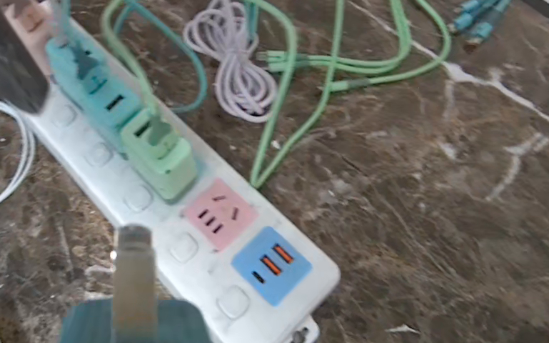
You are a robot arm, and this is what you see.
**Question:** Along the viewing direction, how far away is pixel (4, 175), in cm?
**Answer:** 31.8 cm.

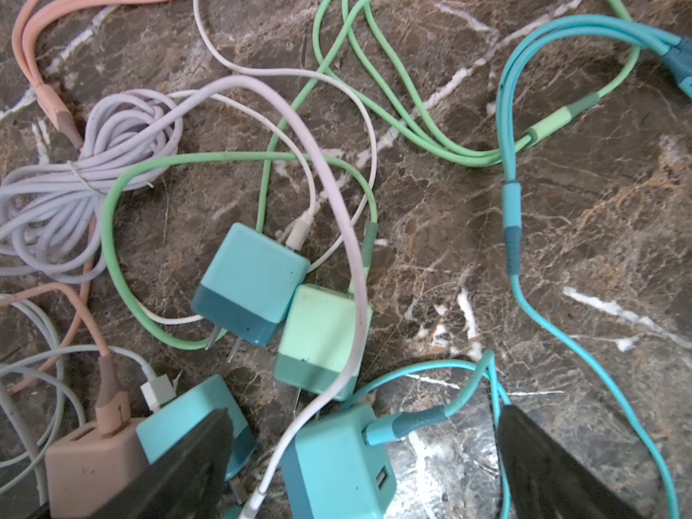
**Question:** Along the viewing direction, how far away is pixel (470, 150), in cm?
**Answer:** 14.9 cm.

